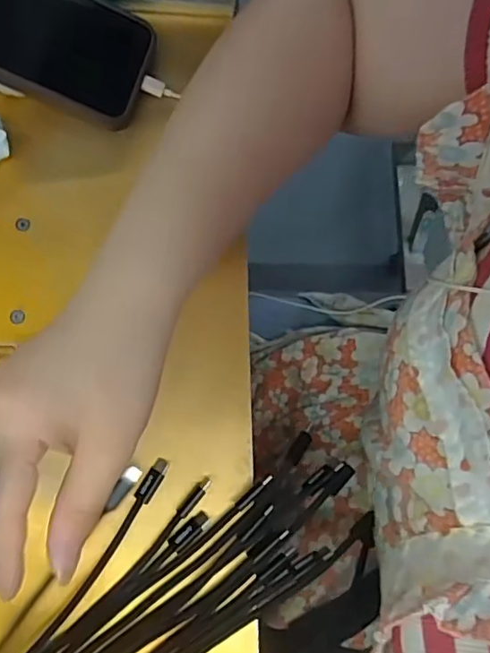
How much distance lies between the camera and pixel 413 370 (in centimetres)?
28.1

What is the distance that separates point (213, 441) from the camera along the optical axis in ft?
1.071

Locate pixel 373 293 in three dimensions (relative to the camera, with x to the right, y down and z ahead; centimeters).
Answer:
(24.4, -6.1, 119.8)

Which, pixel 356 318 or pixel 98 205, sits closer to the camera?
pixel 98 205

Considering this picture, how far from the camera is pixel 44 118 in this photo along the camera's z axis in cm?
35.6

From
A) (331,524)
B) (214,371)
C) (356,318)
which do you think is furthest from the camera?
(356,318)

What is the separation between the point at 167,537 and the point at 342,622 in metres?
0.159

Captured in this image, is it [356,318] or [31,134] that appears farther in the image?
[356,318]

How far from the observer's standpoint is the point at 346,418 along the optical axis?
42.3cm

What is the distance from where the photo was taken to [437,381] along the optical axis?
26.9cm

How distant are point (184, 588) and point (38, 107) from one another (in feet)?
1.000

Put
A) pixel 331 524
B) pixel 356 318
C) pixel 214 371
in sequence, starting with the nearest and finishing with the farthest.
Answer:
pixel 214 371
pixel 331 524
pixel 356 318

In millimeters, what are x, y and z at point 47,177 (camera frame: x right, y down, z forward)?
(-127, -94, 351)

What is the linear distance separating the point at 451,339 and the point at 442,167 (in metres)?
0.084

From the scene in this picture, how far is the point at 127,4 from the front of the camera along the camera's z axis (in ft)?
1.255

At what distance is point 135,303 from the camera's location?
0.231 m

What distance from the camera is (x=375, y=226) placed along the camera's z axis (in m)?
1.135

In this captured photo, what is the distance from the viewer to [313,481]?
0.330 m

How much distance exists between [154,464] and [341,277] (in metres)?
0.929

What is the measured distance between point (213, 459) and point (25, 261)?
16.7cm

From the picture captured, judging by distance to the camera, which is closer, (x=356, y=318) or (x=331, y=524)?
(x=331, y=524)

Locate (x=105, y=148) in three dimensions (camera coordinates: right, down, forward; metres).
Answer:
(-0.093, -0.114, 0.364)

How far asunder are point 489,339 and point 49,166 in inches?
10.60
